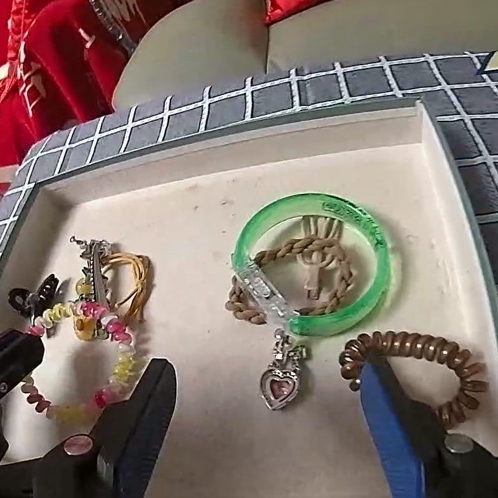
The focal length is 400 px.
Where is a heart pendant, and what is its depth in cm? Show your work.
Position in the image: (278, 384)
Edge pixels: (280, 368), (280, 409)
Size in pixels = 409 − 368 = 41 px
True size ≈ 1.8 cm
Distance from the camera = focal length × true size ÷ size in pixels = 400 × 1.8 ÷ 41 = 17.6 cm
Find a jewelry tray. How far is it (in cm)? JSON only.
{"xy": [236, 463], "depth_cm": 16.0}
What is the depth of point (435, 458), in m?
0.074
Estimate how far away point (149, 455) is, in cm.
8.8
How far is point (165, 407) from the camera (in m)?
0.106
